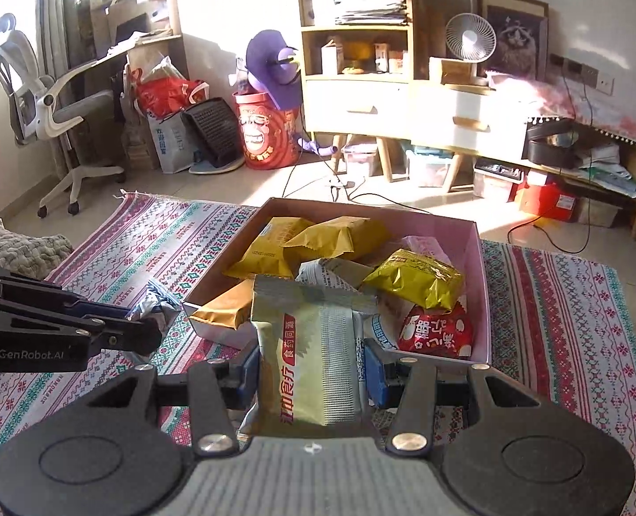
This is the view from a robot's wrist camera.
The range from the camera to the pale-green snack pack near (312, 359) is 13.0 cm.
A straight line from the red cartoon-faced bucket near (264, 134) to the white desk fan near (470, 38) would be 89.6 cm long.
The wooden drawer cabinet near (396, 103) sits 99.9 cm from the camera.
